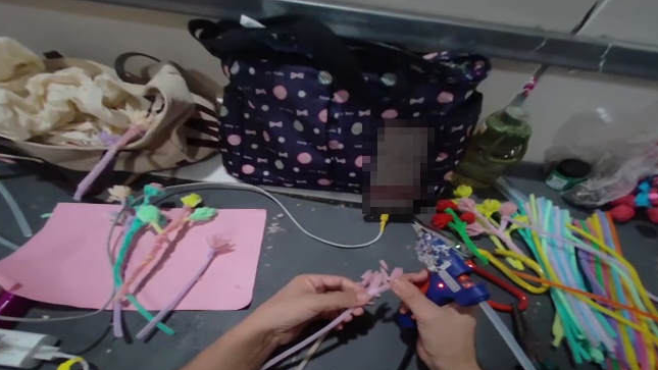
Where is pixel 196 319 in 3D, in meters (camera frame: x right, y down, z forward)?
(-0.157, 0.208, 0.348)

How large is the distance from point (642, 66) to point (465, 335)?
1.786ft

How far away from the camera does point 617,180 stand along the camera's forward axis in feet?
1.781

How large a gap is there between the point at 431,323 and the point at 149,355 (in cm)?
30.7

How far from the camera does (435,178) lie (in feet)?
1.650

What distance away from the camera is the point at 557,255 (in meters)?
0.434

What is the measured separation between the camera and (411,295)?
0.935 ft

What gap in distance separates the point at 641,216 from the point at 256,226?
2.214ft

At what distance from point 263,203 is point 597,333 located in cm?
50.3

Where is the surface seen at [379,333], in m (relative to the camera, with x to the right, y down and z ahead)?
(0.060, 0.229, 0.335)

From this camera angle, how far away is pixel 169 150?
53.5 centimetres

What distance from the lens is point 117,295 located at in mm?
365

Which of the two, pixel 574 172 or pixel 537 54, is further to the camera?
pixel 574 172

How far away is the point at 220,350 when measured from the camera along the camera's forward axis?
0.254 metres

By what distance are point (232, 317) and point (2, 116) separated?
17.66 inches

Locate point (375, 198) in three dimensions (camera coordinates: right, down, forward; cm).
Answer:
(7.2, 3.0, 49.5)

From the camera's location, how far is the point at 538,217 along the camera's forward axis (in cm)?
49.5

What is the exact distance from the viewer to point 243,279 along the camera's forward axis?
0.401 m

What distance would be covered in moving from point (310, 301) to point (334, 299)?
24 millimetres
